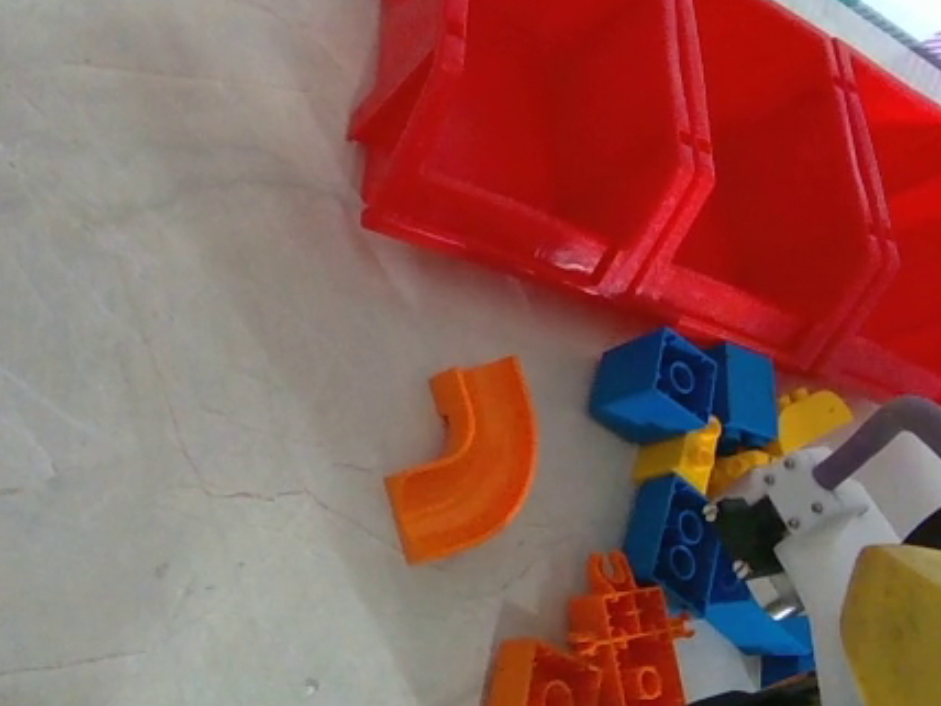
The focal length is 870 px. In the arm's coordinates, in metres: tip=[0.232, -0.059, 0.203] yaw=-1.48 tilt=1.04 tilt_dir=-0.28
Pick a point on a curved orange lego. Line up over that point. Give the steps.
Curved orange lego: at (451, 502)
Where the gripper would land: (45, 669)
Gap right in the image ≈ 0.126 m
Gap up in the image ≈ 0.057 m
Image right, in the arm's axes = (cos(yaw), sin(yaw)) = (cos(-1.48), sin(-1.48)) = (0.091, -0.996)
Image up, in the arm's axes = (-sin(yaw), cos(yaw)) = (0.996, 0.091)
Move = gap right × image right + gap up × image up = 0.126 × (0.091, -0.996) + 0.057 × (0.996, 0.091) = (0.068, -0.120) m
New position = tip + move = (0.232, -0.059) + (0.068, -0.120) = (0.300, -0.179) m
Distance to move = √(0.068² + (-0.120)²) = 0.138 m
Lined up already (within 0.02 m)? 0.138 ≥ 0.02, so no
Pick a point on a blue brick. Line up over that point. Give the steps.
Blue brick: at (651, 388)
Where the gripper would land: (45, 669)
Gap right in the image ≈ 0.202 m
Gap up in the image ≈ 0.104 m
Image right, in the arm's axes = (cos(yaw), sin(yaw)) = (cos(-1.48), sin(-1.48)) = (0.091, -0.996)
Image up, in the arm's axes = (-sin(yaw), cos(yaw)) = (0.996, 0.091)
Move = gap right × image right + gap up × image up = 0.202 × (0.091, -0.996) + 0.104 × (0.996, 0.091) = (0.122, -0.192) m
New position = tip + move = (0.232, -0.059) + (0.122, -0.192) = (0.354, -0.251) m
Distance to move = √(0.122² + (-0.192)²) = 0.227 m
Lined up already (within 0.02 m)? 0.227 ≥ 0.02, so no
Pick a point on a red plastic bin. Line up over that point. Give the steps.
Red plastic bin: at (530, 128)
Where the gripper would land: (45, 669)
Gap right in the image ≈ 0.181 m
Gap up in the image ≈ 0.245 m
Image right, in the arm's axes = (cos(yaw), sin(yaw)) = (cos(-1.48), sin(-1.48)) = (0.091, -0.996)
Image up, in the arm's axes = (-sin(yaw), cos(yaw)) = (0.996, 0.091)
Move = gap right × image right + gap up × image up = 0.181 × (0.091, -0.996) + 0.245 × (0.996, 0.091) = (0.260, -0.158) m
New position = tip + move = (0.232, -0.059) + (0.260, -0.158) = (0.492, -0.217) m
Distance to move = √(0.260² + (-0.158)²) = 0.304 m
Lined up already (within 0.02 m)? 0.304 ≥ 0.02, so no
